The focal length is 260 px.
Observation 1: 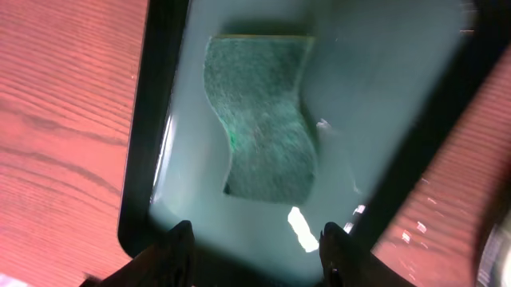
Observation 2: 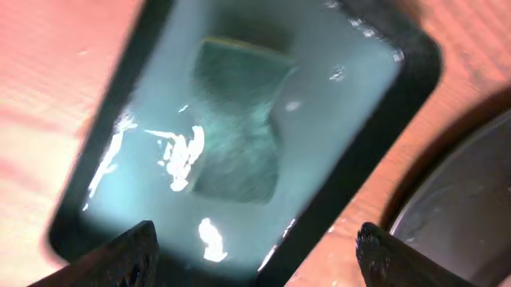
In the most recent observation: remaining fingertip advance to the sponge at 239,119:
10 centimeters
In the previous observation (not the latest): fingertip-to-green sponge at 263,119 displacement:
1 centimeter to the right; 1 centimeter up; 9 centimeters forward
